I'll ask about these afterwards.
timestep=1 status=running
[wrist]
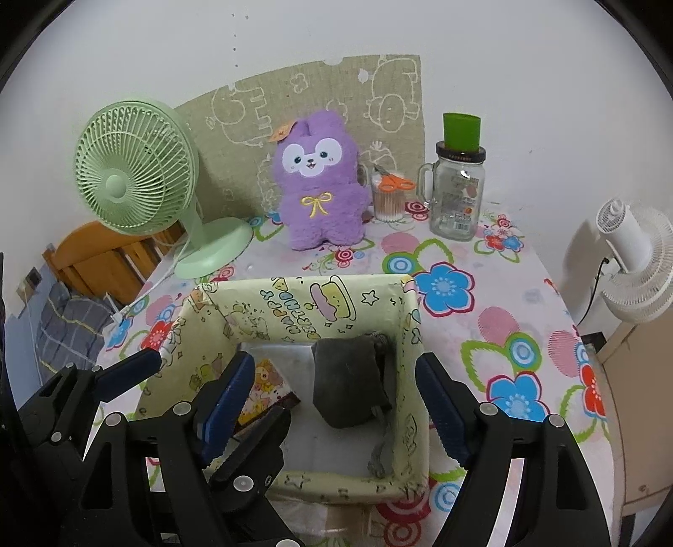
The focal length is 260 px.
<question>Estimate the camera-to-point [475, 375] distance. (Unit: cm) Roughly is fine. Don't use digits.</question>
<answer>Twenty-two centimetres</answer>
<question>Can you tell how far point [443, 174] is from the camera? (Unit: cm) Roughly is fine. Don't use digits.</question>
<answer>Thirty-one centimetres</answer>
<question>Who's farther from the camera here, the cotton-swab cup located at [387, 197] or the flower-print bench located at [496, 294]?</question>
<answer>The cotton-swab cup</answer>
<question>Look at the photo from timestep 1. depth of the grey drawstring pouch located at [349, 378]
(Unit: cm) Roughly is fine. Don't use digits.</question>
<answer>Eighteen centimetres</answer>
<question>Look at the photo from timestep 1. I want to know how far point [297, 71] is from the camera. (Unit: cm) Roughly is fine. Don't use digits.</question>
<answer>Thirty-one centimetres</answer>
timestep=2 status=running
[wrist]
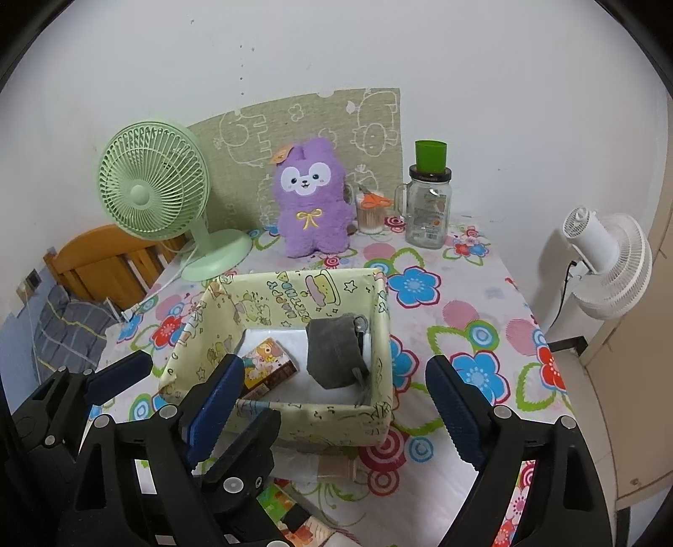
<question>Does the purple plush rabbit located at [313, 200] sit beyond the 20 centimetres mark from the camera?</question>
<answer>Yes</answer>
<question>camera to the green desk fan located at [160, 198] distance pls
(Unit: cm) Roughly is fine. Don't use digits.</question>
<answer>Thirty-one centimetres</answer>
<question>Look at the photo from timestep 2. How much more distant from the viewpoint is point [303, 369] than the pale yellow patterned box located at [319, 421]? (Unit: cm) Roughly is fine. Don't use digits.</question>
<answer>Twelve centimetres</answer>
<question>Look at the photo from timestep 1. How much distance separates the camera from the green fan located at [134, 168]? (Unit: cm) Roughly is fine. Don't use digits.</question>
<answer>Twenty-two centimetres</answer>
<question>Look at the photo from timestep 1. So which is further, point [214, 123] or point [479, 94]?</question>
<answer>Point [214, 123]</answer>
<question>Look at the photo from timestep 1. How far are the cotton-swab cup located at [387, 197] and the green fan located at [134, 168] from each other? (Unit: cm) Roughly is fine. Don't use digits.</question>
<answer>Thirty-seven centimetres</answer>
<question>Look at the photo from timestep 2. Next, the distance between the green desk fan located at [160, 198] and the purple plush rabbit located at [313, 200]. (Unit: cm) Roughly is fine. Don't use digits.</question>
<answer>Twenty-five centimetres</answer>
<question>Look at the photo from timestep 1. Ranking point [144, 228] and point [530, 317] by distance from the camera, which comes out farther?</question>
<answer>Point [144, 228]</answer>
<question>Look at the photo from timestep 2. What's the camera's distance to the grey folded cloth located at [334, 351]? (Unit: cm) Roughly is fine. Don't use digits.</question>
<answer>Twenty-five centimetres</answer>
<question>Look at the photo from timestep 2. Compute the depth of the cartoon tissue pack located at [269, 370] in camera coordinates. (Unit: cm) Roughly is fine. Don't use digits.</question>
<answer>Twenty-six centimetres</answer>
